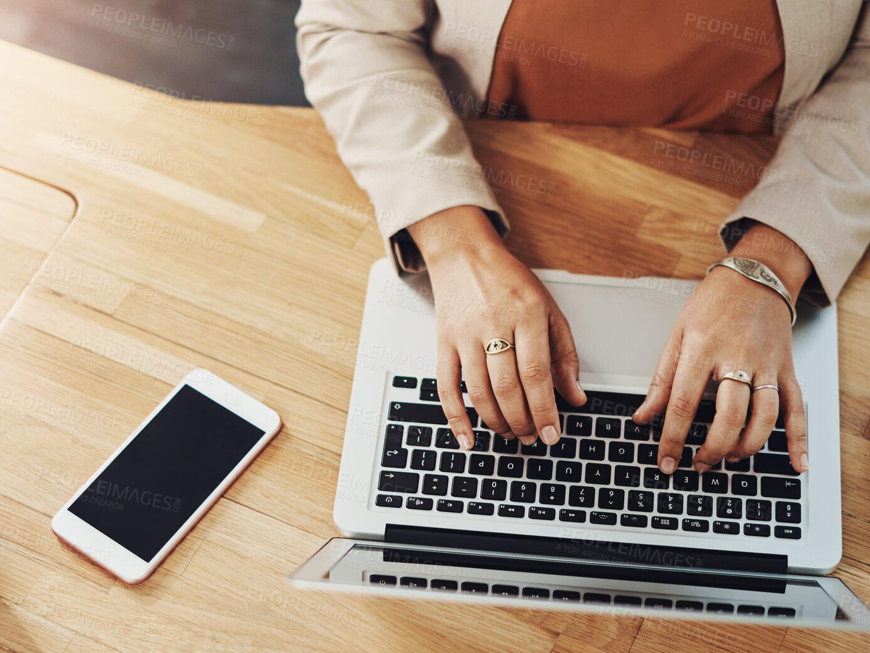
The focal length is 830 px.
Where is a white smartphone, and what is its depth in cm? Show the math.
Position in the image: (166, 476)
Endpoints: (84, 554), (247, 394)
Span in pixels = √((247 − 84)² + (554 − 394)²) = 228 px
Real span ≈ 15.0 cm
Depth = focal length × real span ÷ span in pixels = 830 × 15.0 ÷ 228 = 54.6 cm
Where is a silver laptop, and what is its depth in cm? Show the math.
Position in the image: (586, 477)
Endpoints: (344, 448), (837, 511)
Span in pixels = √((837 − 344)² + (511 − 448)²) = 497 px
Real span ≈ 31.6 cm
Depth = focal length × real span ÷ span in pixels = 830 × 31.6 ÷ 497 = 52.8 cm
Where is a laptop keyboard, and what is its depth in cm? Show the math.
Position in the image: (581, 472)
Endpoints: (381, 450), (799, 497)
Span in pixels = √((799 − 381)² + (497 − 450)²) = 421 px
Real span ≈ 27.0 cm
Depth = focal length × real span ÷ span in pixels = 830 × 27.0 ÷ 421 = 53.2 cm
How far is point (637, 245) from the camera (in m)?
0.63
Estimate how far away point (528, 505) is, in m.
0.53
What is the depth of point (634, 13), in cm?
63.6
